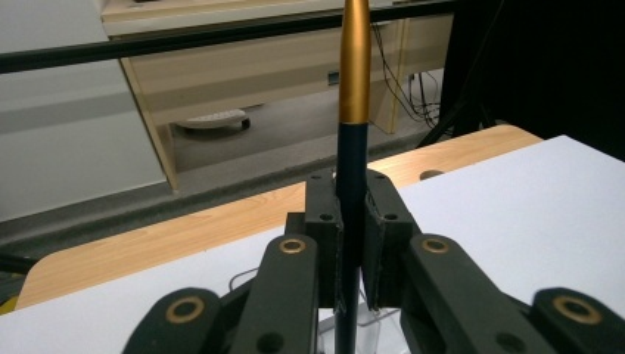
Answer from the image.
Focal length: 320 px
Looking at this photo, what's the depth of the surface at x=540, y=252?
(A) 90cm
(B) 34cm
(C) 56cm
B

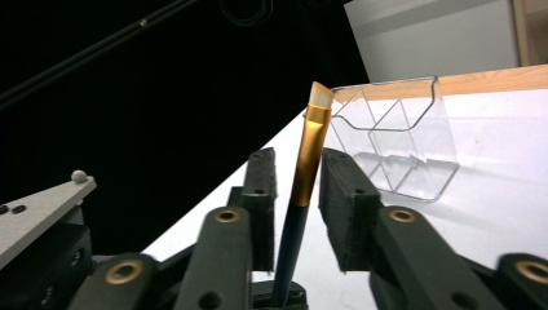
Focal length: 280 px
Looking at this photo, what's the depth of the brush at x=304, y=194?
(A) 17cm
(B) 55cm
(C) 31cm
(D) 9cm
D

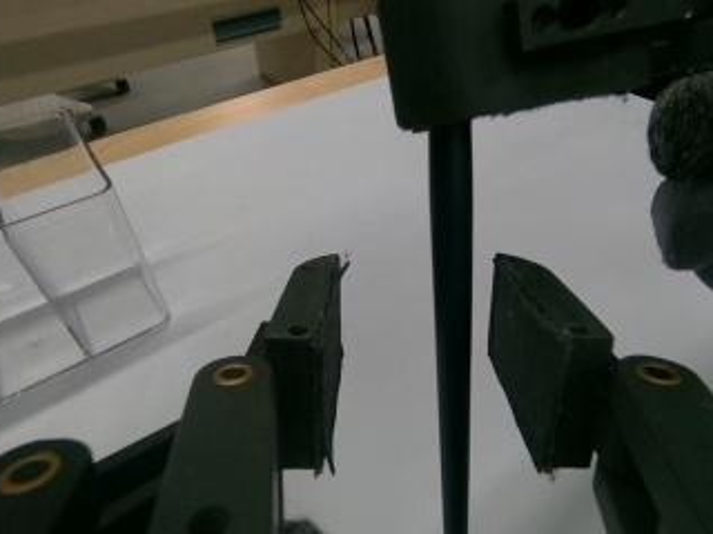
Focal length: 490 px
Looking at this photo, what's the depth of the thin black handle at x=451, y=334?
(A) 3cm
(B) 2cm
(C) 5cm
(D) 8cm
D

